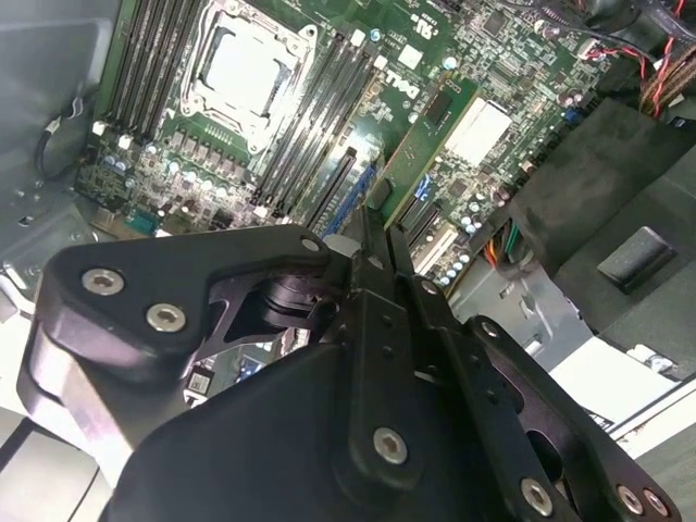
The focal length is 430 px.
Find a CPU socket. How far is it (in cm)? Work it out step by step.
Pixel: (245, 76)
Edges: (190, 60), (298, 94)
Apparent size = √((298 - 190)² + (94 - 60)²) = 113 px
True size ≈ 7.9 cm
Depth = focal length × true size / apparent size = 430 × 7.9 / 113 = 30.1 cm
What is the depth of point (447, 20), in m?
0.283
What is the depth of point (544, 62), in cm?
29.3
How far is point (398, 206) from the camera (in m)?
0.160
